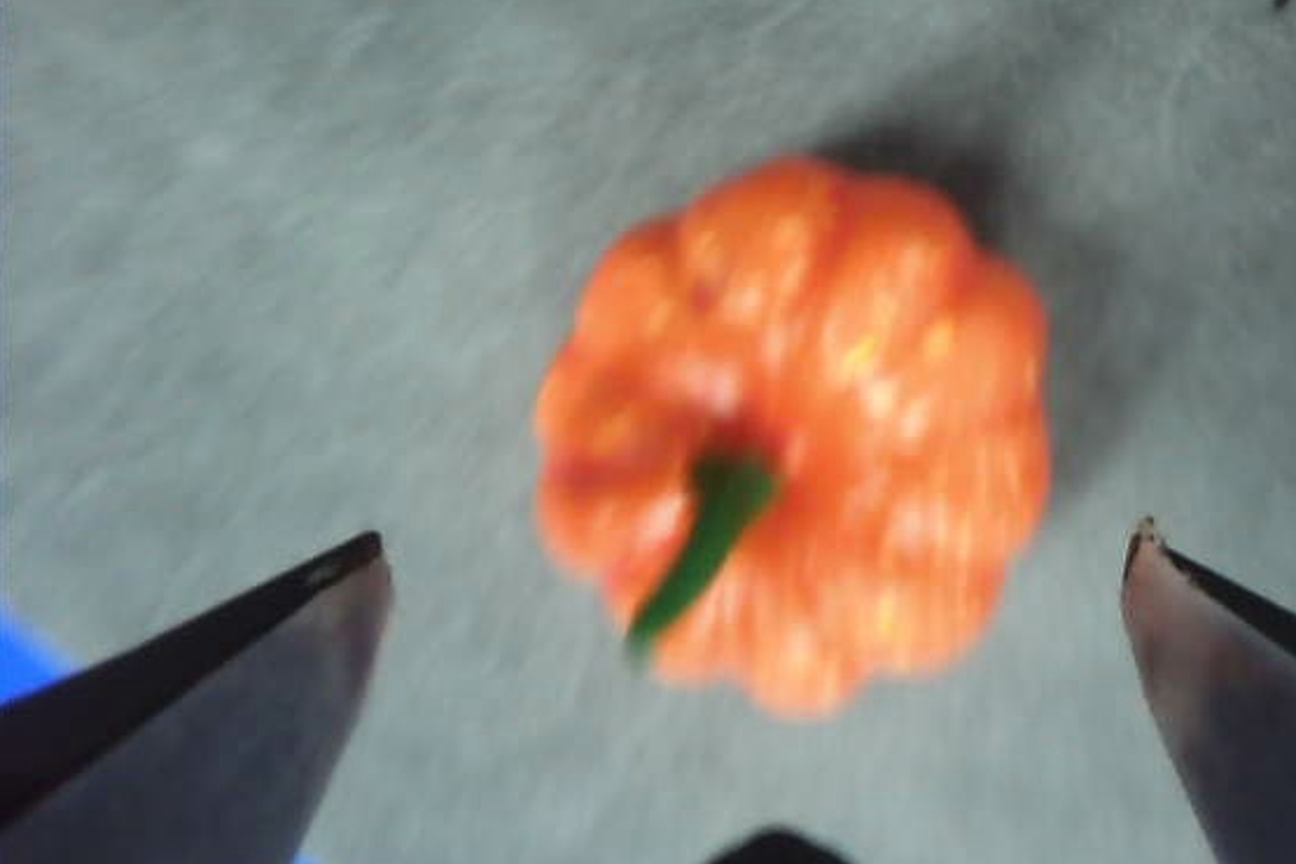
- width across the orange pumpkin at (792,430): 0.075 m
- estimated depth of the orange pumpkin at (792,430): 0.151 m
